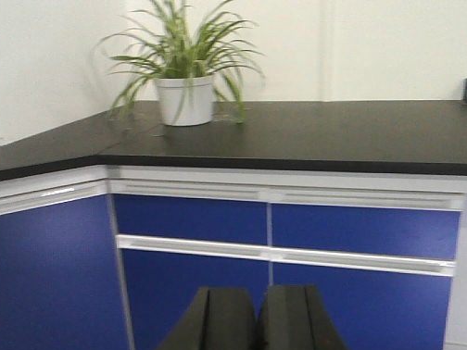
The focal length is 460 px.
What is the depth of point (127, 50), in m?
1.515
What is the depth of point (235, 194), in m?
1.004
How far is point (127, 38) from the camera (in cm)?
152.9
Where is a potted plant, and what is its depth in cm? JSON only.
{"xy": [195, 67], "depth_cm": 117.9}
